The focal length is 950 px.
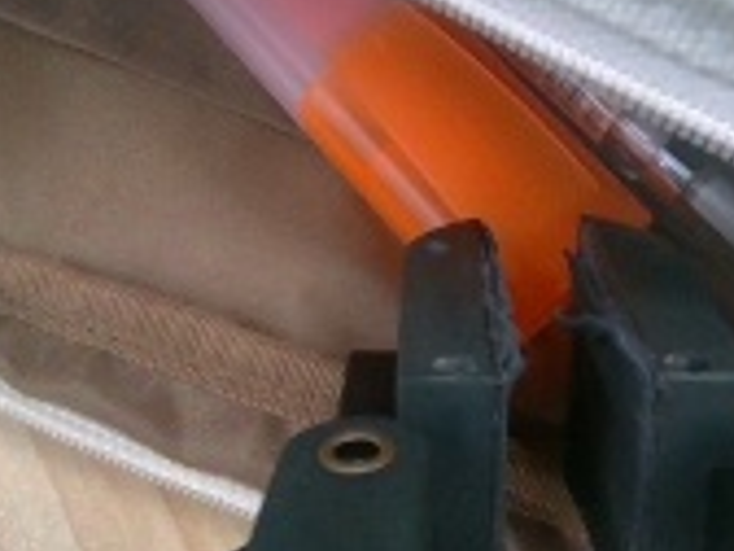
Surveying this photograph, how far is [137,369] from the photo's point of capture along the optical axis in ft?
0.397

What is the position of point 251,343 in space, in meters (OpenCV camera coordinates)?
(-0.014, 0.008, 0.120)

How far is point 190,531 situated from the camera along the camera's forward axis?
0.119 metres

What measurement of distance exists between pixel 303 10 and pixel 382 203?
2.2cm

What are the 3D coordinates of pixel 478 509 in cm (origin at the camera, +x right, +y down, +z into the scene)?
(0.9, 1.8, 7.2)

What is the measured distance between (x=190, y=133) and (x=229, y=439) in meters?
0.043

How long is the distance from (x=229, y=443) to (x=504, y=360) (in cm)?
5.4

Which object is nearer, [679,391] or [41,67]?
[679,391]

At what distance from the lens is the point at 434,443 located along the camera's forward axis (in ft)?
0.235

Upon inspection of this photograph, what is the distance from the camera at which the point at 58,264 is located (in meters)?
0.125

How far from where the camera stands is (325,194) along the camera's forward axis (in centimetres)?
12.9

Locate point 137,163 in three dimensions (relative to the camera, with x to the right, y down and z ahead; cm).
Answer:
(-3.1, -1.5, 13.1)

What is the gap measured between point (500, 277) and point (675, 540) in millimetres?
27

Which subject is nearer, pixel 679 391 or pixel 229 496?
pixel 679 391

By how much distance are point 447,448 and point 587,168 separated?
0.038 meters

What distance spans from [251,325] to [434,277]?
0.140ft

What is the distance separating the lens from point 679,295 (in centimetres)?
8.0

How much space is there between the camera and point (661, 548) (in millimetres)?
73

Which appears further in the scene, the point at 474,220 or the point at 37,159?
the point at 37,159

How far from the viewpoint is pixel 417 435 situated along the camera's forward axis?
69mm

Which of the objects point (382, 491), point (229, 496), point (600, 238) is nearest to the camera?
point (382, 491)

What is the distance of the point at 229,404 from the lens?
0.119 meters

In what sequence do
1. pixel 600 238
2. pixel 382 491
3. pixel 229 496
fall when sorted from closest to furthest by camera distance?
pixel 382 491, pixel 600 238, pixel 229 496
